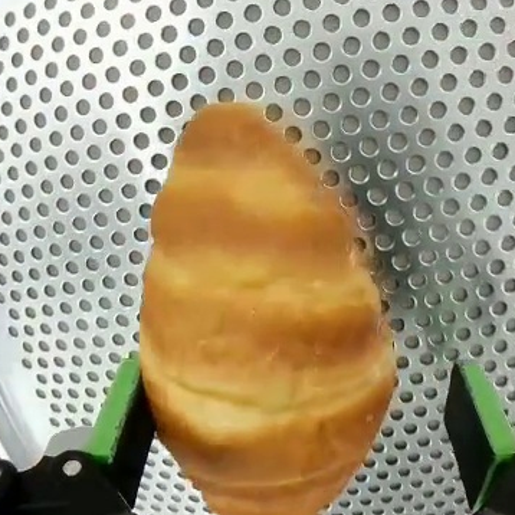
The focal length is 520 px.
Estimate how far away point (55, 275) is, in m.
0.16
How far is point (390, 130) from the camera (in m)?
0.14
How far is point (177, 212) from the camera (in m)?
0.12
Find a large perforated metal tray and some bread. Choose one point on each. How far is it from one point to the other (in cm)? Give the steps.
Large perforated metal tray: pixel (478, 45), depth ≈ 13.1 cm
Bread: pixel (269, 361), depth ≈ 11.2 cm
Difference in the image plane ≈ 9.7 cm
Depth difference = 13.1 - 11.2 = 1.9 cm
Straight-line distance = √(difference in the image plane² + depth difference²) = √(9.7² + 1.9²) = 9.9 cm
